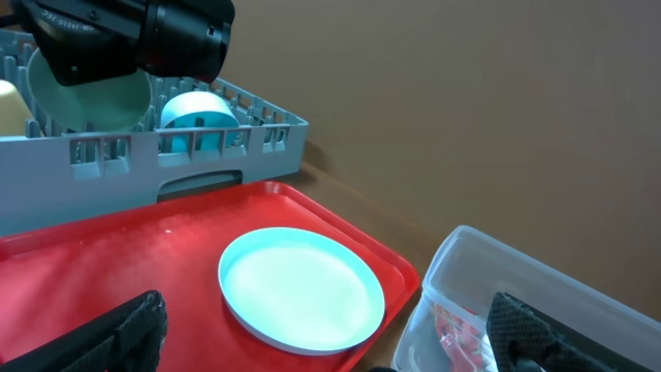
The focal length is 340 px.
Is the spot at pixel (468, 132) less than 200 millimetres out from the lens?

No

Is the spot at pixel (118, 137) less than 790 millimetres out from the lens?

Yes

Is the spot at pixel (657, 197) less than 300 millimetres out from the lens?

No

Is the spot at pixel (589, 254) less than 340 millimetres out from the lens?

No

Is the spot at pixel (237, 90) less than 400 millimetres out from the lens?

No

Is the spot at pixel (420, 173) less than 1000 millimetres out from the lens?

Yes

